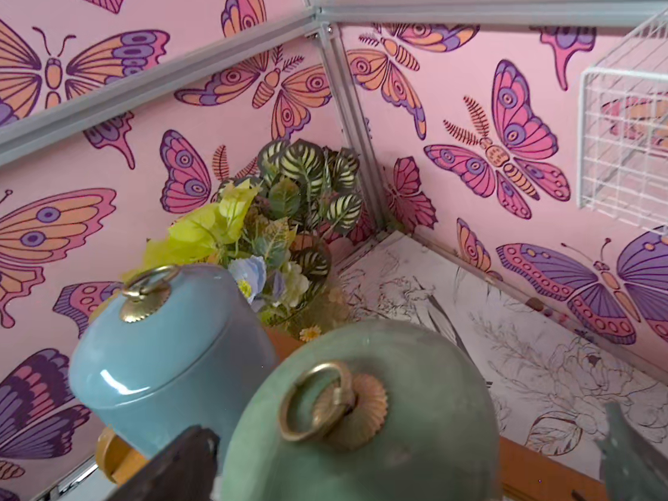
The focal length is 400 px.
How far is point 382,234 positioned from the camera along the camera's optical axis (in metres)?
0.814

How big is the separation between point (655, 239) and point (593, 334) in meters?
0.185

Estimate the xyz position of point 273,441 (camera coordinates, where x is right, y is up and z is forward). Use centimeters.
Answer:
(-1.5, -4.7, 11.6)

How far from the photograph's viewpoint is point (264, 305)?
462 mm

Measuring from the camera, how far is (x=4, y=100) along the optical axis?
0.511 m

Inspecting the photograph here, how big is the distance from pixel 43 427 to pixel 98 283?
21.2cm

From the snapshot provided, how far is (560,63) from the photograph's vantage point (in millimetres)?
364

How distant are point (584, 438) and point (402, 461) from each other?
0.439 meters

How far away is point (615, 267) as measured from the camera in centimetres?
43.3

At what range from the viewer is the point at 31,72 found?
0.512 m

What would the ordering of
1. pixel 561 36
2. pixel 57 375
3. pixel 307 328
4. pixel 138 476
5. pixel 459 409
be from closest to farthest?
pixel 138 476 < pixel 459 409 < pixel 561 36 < pixel 307 328 < pixel 57 375

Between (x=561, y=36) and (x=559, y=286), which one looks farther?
(x=559, y=286)

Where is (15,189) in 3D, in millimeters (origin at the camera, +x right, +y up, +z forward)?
(-369, 71, 548)

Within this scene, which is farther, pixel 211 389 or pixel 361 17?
pixel 361 17

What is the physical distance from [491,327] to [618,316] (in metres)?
0.165

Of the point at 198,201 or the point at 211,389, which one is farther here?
the point at 198,201

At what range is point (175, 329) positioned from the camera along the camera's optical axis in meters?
0.190

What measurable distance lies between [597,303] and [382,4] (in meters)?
0.455

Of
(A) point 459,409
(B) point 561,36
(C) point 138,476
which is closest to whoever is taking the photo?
(C) point 138,476

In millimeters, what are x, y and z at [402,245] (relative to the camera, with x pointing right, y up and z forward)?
(136, 12, 759)

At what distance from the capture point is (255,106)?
0.651 metres

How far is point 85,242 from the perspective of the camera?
0.607 meters

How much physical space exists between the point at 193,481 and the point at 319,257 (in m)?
0.450
